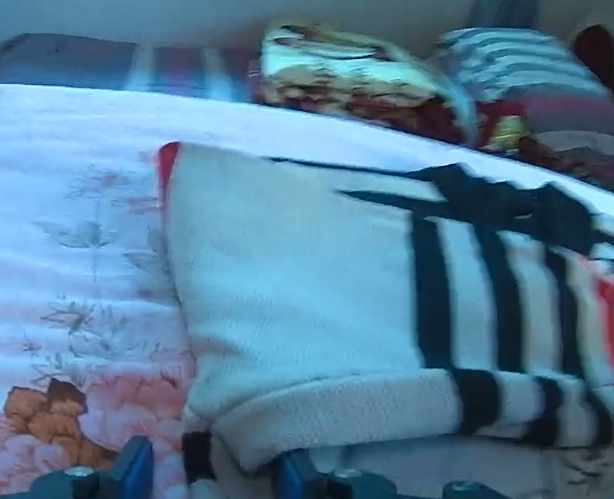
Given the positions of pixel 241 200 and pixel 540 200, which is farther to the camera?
pixel 540 200

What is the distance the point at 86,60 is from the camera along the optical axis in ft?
4.392

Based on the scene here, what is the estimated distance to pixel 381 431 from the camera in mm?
155

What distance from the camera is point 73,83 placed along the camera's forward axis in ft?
3.858

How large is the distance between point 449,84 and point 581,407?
4.937 feet

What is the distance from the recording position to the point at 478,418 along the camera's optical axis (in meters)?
0.172

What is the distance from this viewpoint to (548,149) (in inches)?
51.32

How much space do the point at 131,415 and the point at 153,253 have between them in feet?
0.304

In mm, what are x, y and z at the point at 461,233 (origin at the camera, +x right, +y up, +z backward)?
(81, 10, -272)

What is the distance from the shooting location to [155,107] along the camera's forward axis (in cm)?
38.4

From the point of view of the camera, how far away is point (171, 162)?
0.802ft

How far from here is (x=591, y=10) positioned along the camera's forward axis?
1712 millimetres

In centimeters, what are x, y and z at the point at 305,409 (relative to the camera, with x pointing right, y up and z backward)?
(0.0, -4.5, -14.9)

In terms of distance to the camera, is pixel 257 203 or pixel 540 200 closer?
pixel 257 203

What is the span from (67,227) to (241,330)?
0.373ft

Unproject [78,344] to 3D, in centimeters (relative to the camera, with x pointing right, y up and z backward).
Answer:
(-8.1, -3.3, -17.7)

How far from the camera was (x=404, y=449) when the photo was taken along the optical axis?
0.167m

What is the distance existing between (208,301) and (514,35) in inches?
67.17

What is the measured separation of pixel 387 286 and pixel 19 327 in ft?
0.485

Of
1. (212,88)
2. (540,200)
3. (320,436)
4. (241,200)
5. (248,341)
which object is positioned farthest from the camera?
(212,88)

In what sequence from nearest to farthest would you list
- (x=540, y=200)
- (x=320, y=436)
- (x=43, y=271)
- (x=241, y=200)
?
(x=320, y=436) < (x=43, y=271) < (x=241, y=200) < (x=540, y=200)

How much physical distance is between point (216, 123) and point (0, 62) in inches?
47.91

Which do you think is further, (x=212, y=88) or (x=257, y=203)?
(x=212, y=88)
